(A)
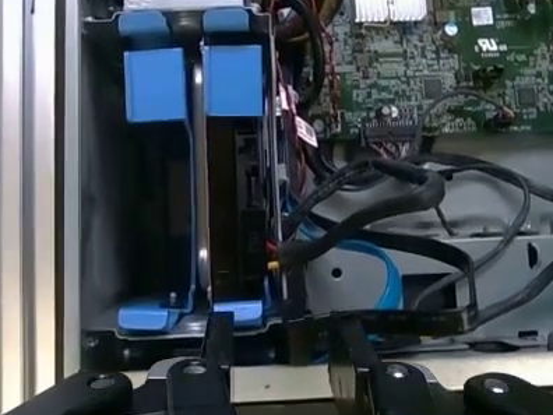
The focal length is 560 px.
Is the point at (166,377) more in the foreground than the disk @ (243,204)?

yep

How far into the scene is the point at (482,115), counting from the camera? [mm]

344

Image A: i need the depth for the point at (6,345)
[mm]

327

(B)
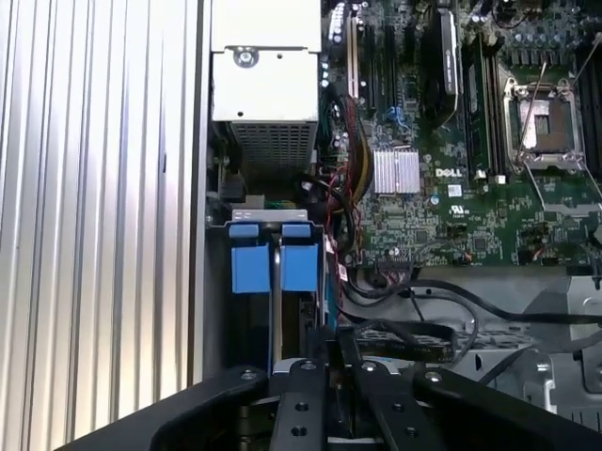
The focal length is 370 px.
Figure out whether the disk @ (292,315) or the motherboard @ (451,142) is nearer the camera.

disk

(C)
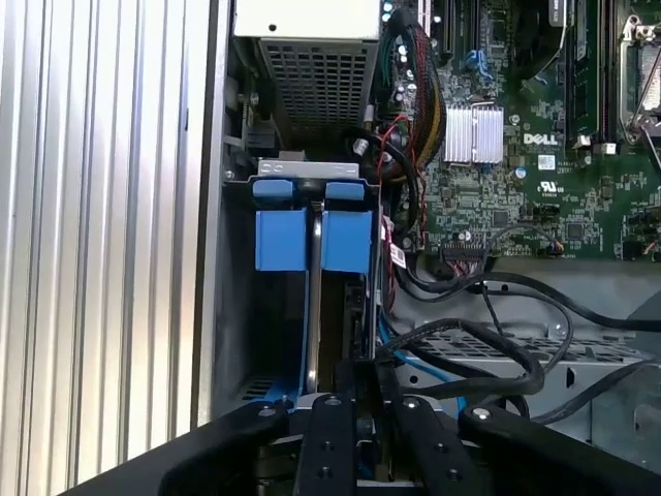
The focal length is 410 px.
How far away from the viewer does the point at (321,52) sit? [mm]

180

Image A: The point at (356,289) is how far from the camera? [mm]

249

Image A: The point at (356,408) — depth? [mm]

117

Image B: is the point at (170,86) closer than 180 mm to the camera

nope

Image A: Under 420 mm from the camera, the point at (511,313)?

yep

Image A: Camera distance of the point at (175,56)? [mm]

194

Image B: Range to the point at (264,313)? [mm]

344

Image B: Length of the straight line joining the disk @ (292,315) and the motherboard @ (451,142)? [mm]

258

